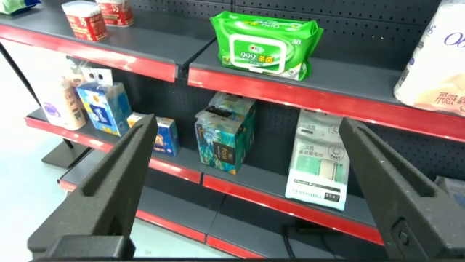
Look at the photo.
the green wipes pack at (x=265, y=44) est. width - 0.107 m
